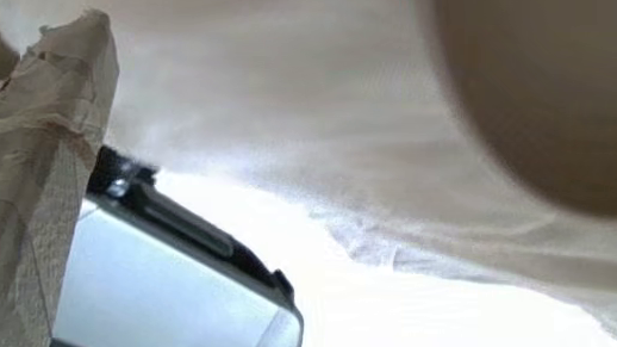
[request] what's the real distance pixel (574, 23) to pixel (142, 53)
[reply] About 13.0 cm
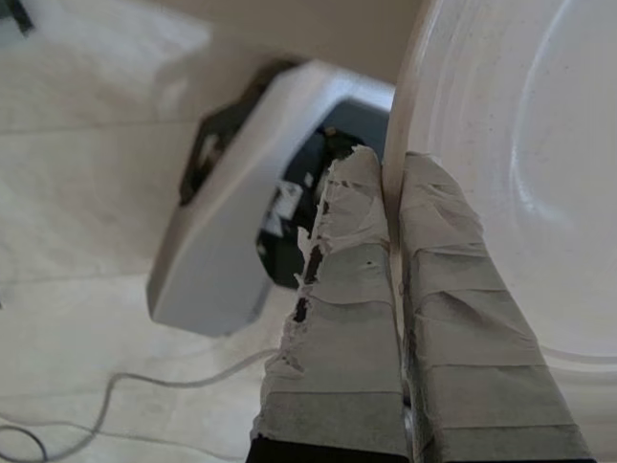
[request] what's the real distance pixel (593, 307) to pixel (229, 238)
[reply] About 81.7 cm
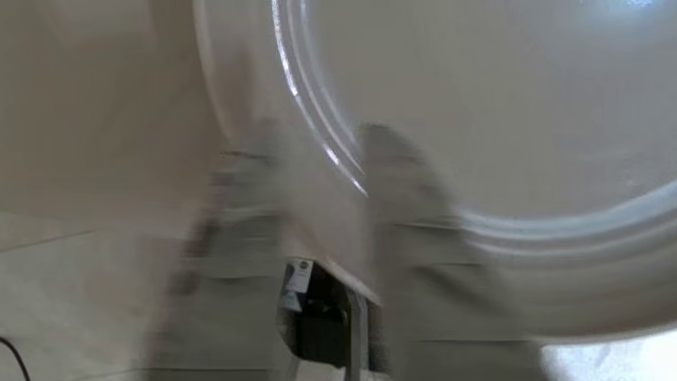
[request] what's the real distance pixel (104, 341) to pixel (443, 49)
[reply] About 126.2 cm
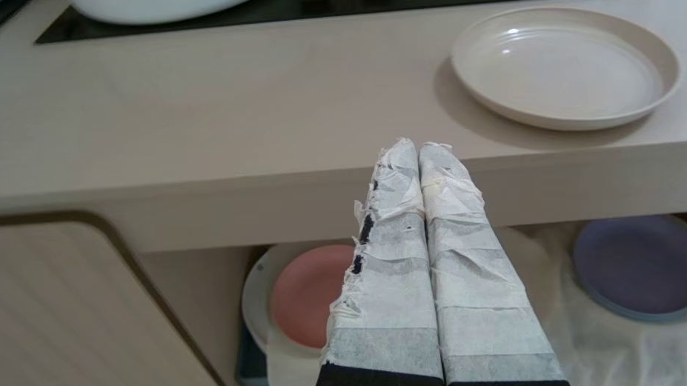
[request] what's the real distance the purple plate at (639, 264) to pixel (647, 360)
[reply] About 15.3 cm
